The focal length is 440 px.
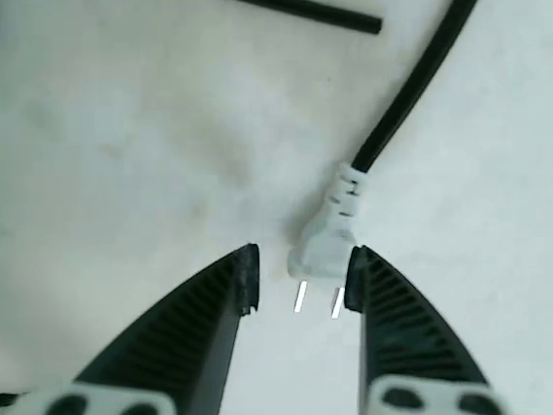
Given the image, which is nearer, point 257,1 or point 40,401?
point 40,401

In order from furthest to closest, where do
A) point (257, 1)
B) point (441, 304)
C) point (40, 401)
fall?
point (441, 304) → point (257, 1) → point (40, 401)

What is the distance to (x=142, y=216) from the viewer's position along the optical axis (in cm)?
14.6

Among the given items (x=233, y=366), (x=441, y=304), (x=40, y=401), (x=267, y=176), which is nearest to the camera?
(x=40, y=401)

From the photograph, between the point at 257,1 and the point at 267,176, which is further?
the point at 267,176

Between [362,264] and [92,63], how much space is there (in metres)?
0.090

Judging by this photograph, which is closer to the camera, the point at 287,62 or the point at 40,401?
the point at 40,401

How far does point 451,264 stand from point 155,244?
0.099 m

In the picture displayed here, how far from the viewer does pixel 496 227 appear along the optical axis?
0.130 meters

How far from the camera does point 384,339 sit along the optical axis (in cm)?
9.3

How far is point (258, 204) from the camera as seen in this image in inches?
5.38

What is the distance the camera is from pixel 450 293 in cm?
14.7

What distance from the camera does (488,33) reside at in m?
0.101

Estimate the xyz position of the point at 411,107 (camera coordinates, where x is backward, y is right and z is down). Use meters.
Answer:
(-0.112, 0.035, -0.026)

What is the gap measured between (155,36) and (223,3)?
0.020 m

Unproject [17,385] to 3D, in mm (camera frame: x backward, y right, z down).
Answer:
(-216, -125, 86)

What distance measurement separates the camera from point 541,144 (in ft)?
0.373

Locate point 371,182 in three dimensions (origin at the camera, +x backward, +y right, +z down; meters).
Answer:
(-0.127, 0.028, -0.007)

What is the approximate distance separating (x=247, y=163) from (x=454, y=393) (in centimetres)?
8.0

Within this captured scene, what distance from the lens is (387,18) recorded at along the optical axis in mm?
102

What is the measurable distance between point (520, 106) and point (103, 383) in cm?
11.3

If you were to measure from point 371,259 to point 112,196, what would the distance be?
84 mm

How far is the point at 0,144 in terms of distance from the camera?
0.450 ft
